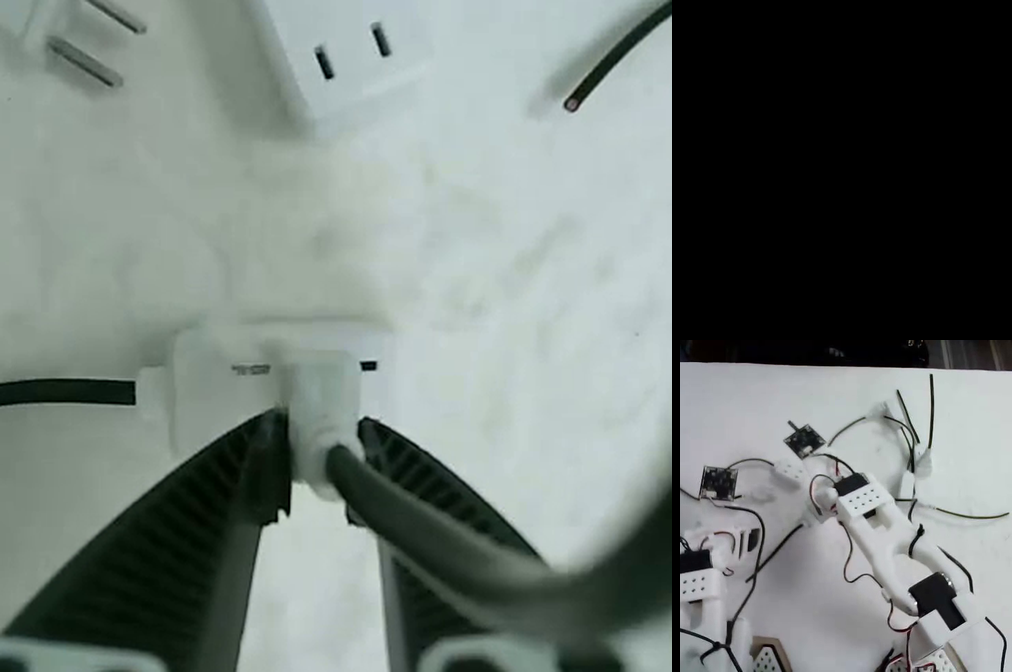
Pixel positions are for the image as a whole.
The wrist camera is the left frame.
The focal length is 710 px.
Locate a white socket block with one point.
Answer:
(216, 389)

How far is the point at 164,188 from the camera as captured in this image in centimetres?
16.6

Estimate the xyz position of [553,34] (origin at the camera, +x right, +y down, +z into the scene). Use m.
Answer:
(0.049, -0.068, 0.162)

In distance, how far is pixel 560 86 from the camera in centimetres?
16.3

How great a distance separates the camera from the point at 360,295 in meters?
0.168

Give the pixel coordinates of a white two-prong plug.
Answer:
[317, 403]

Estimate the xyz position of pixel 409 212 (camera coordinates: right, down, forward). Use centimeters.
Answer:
(1.7, -2.9, 16.6)

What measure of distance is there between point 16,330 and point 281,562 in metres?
0.084

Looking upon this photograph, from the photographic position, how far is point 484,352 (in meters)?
0.169

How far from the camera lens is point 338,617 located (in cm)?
17.3

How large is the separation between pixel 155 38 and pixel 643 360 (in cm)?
13.5

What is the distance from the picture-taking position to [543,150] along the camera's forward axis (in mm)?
165

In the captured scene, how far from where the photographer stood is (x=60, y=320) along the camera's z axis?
0.170 metres

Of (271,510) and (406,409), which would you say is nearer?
(271,510)

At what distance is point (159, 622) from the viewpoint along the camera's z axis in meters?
0.086

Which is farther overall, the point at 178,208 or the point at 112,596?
the point at 178,208

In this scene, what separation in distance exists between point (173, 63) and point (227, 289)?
0.173 ft

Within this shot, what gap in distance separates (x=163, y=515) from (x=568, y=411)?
0.104m

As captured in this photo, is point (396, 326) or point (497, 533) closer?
point (497, 533)
